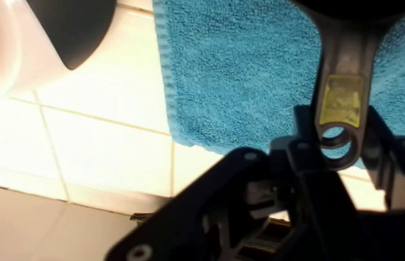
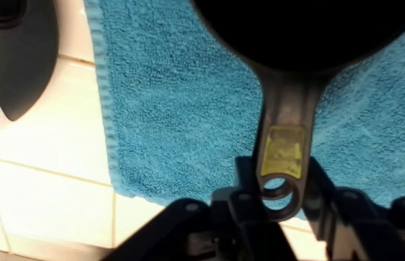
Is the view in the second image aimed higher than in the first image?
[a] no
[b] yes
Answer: [b]
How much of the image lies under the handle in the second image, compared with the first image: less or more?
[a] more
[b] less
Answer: [b]
